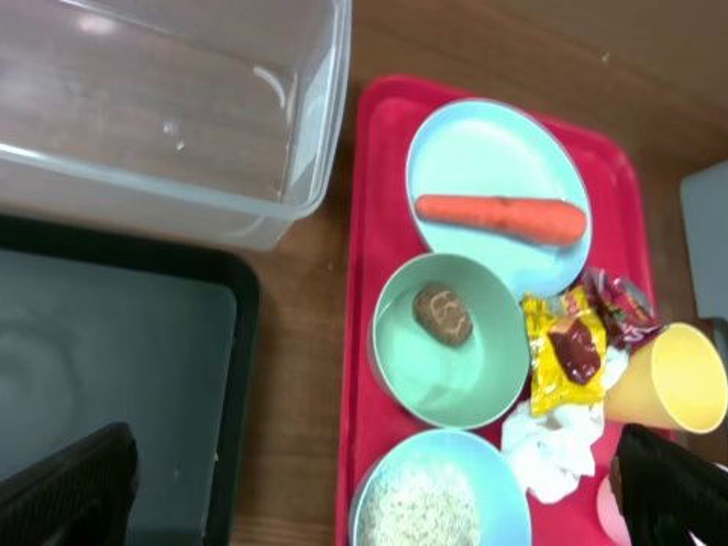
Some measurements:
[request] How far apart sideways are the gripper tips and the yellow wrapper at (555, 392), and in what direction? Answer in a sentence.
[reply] The left/right displacement of the yellow wrapper at (555, 392) relative to the tool tip is 11.9 cm right.
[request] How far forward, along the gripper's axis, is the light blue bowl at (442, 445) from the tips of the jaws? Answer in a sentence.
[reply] Moving straight along its axis, the tool tip reaches the level of the light blue bowl at (442, 445) after 17.0 cm.
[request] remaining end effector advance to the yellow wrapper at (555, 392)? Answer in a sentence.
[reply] Looking down the gripper's axis, the fingertips are behind the yellow wrapper at (555, 392) by 19.1 cm.
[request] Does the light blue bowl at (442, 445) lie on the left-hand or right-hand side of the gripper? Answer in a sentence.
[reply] With the gripper as reference, the light blue bowl at (442, 445) sits to the right.
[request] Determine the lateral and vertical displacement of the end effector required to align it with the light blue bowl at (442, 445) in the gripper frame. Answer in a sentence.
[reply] It's 4.1 cm right and 17.1 cm down in the gripper's frame.
